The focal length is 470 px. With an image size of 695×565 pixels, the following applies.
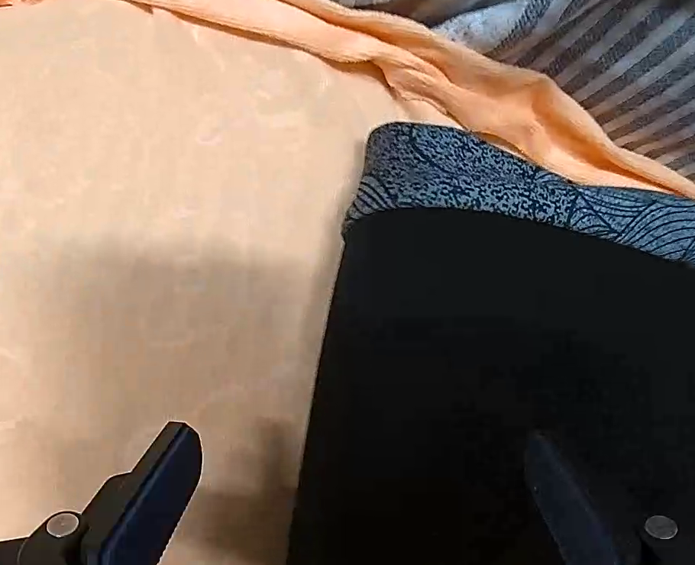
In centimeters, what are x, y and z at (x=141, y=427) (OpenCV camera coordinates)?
(-7.3, 5.1, 15.0)

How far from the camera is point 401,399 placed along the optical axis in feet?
0.423

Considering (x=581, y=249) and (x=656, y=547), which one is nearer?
(x=656, y=547)

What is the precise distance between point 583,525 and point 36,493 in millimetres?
172

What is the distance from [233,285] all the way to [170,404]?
49mm

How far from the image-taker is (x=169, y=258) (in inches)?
6.48

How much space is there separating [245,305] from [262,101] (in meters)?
0.085

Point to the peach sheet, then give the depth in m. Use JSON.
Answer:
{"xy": [13, 237], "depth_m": 0.147}

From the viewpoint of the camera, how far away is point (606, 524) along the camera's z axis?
67 mm

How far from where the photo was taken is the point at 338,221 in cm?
18.7

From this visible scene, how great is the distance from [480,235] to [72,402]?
149mm

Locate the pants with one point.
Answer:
(570,429)

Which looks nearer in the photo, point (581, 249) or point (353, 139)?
point (581, 249)

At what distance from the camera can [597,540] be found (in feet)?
0.218

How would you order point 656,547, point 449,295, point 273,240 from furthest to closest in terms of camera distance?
point 273,240 → point 449,295 → point 656,547

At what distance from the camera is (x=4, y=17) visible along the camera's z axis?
0.157 m

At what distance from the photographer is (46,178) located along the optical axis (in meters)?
0.154

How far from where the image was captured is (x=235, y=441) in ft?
0.525

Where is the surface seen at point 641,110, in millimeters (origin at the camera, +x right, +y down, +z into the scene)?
(149, -89, 196)
